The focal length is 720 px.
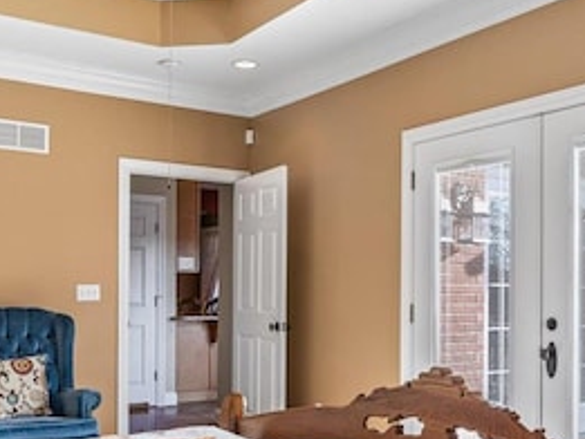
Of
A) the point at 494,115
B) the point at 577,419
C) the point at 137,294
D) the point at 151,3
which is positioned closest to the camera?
the point at 577,419

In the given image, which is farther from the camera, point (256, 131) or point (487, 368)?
point (256, 131)

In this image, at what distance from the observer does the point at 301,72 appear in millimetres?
4864

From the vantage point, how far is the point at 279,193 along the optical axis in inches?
188

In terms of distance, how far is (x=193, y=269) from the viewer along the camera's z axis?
7913mm

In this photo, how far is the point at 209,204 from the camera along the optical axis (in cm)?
827

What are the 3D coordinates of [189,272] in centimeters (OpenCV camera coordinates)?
(-111, 59, 788)

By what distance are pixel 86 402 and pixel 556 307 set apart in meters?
2.55

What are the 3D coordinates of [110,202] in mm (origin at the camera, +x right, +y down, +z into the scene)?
(-1217, -99, 4953)

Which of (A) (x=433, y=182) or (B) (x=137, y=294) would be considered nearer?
(A) (x=433, y=182)

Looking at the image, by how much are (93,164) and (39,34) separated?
925mm

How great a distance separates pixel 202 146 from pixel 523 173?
2.66m

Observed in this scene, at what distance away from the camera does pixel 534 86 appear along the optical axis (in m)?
3.35

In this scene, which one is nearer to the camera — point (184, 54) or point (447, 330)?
point (447, 330)

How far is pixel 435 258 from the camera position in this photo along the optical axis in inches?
149

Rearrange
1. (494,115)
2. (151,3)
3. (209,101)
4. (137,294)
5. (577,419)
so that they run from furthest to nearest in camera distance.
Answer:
(137,294), (209,101), (151,3), (494,115), (577,419)

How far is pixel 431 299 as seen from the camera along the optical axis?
3.79 meters

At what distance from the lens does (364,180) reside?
4382 mm

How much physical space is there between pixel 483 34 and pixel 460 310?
4.46 ft

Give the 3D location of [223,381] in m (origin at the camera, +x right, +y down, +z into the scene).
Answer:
(-0.62, 1.47, 6.43)

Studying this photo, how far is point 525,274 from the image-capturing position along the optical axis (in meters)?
3.29

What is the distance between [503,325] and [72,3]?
291 centimetres

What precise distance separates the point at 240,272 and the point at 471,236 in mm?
2094
